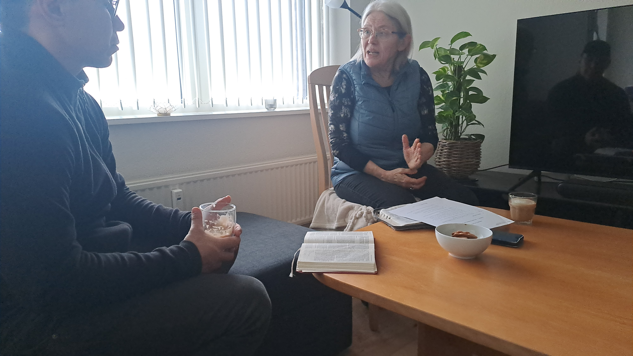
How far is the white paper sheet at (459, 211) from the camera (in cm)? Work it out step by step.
Edge pixels: (389, 212), (513, 222)
True size ≈ 37.4 cm
Apparent size = sqrt((513 - 389)^2 + (222 - 212)^2) = 124 px
Focal length ≈ 390 px
Distance = focal length * true size / apparent size = 390 * 37.4 / 124 = 117.6 cm
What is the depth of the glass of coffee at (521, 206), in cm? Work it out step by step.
Edge pixels: (523, 192), (523, 224)
True size ≈ 9.7 cm
Apparent size = 224 - 192 = 32 px
Distance = focal length * true size / apparent size = 390 * 9.7 / 32 = 118.2 cm
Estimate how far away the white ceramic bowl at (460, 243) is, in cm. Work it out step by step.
Edge pixels: (435, 235), (491, 241)
True size ≈ 12.7 cm
Apparent size = sqrt((491 - 435)^2 + (241 - 235)^2) = 56 px
Distance = focal length * true size / apparent size = 390 * 12.7 / 56 = 88.4 cm
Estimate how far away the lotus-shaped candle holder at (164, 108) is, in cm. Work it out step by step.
Edge pixels: (148, 107), (177, 107)
True size ≈ 13.9 cm
Apparent size = 177 - 148 = 29 px
Distance = focal length * true size / apparent size = 390 * 13.9 / 29 = 186.9 cm
